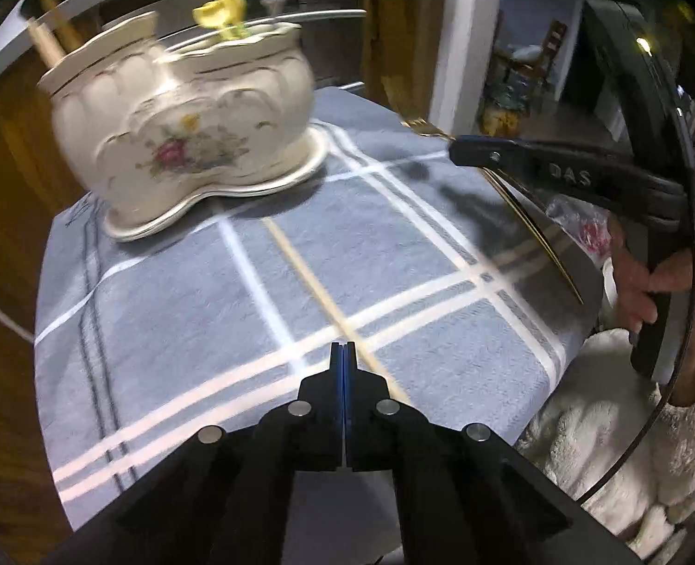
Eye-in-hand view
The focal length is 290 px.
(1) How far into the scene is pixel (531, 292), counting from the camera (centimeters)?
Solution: ~15.6 centimeters
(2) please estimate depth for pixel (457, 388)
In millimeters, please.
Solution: ~126 millimeters
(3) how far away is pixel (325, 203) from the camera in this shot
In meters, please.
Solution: ~0.194 meters
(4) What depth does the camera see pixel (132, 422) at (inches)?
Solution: ~4.2 inches
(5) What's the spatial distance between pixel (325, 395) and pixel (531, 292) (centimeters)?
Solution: ~14.6 centimeters
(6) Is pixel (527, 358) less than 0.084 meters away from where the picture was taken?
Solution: no
